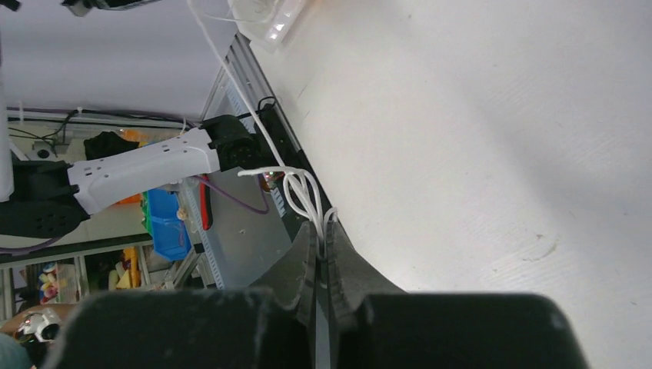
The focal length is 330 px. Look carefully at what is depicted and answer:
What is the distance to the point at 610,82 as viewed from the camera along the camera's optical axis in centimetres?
28.7

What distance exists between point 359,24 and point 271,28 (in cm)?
17.3

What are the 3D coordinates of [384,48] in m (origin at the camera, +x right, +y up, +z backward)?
(0.079, 0.192, -0.455)

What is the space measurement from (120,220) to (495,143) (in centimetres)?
290.0

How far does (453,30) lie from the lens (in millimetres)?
384

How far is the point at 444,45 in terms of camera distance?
394 millimetres

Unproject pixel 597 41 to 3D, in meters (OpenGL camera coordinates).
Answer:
(0.240, 0.129, -0.291)

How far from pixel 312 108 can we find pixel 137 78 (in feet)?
1.424

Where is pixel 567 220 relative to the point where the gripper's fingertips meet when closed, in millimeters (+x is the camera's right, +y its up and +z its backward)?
(232, -14, -166)

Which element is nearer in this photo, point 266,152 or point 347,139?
point 347,139

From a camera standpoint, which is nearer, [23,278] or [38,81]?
[38,81]

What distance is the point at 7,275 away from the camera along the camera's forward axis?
2158 millimetres

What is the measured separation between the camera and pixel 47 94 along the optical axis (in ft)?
2.168

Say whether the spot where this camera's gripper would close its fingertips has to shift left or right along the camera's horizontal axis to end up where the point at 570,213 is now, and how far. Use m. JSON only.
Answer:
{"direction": "right", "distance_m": 0.233}

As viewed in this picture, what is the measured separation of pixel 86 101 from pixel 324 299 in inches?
33.12

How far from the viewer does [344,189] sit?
1.724ft

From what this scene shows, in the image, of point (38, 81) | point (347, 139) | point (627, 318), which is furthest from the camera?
point (38, 81)

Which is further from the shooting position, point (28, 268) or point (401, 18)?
point (28, 268)

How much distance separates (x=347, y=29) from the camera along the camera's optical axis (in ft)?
1.640

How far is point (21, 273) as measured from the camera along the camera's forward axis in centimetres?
225.4

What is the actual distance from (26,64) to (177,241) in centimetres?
93.4

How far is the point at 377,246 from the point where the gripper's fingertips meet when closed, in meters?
0.350

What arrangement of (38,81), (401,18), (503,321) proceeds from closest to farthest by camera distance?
(503,321) < (401,18) < (38,81)

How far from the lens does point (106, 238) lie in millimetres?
2500

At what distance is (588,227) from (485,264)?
0.348 feet

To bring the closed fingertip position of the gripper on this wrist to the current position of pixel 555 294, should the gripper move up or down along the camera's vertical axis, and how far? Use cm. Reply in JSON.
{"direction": "down", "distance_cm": 8.9}

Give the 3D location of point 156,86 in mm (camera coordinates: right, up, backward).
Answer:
(-394, 234, -763)
